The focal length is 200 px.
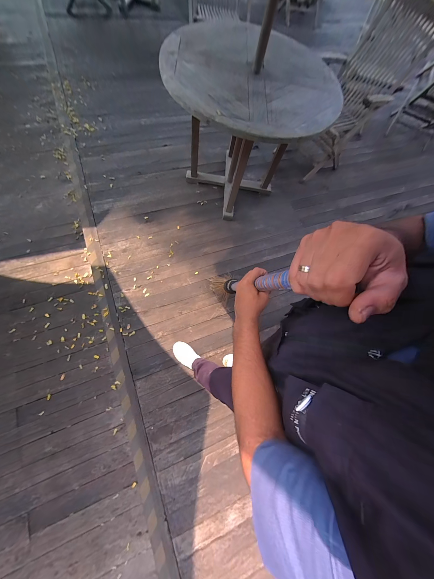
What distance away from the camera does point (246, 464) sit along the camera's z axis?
0.271 metres

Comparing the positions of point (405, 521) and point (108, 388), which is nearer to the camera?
point (405, 521)

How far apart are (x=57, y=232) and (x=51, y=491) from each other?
1597 millimetres

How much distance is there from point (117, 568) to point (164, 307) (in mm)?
1293

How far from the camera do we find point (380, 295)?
16.1cm

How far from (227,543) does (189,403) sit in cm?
65.6

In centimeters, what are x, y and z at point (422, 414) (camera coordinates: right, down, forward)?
(14.9, 9.0, 14.3)

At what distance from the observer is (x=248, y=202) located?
1608 mm

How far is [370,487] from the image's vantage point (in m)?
0.140

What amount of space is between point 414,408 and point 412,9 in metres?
2.037

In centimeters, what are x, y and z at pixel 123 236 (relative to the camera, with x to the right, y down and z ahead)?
(-67.4, -38.0, 142.1)

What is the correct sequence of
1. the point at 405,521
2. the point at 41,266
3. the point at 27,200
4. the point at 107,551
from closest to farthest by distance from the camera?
the point at 405,521 → the point at 107,551 → the point at 41,266 → the point at 27,200

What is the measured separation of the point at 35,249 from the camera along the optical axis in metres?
1.420

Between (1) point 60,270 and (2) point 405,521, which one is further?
(1) point 60,270

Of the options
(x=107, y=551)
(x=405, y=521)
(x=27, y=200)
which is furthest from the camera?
(x=27, y=200)

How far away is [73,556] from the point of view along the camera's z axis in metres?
0.949

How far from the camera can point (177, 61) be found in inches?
39.26

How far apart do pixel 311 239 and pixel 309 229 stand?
1627mm

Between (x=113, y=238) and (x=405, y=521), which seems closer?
(x=405, y=521)

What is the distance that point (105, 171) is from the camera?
1565mm

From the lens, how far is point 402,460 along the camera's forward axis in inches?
5.41

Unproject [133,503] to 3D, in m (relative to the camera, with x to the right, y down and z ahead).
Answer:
(-0.451, 1.151, 1.063)

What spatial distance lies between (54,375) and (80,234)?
0.984 m
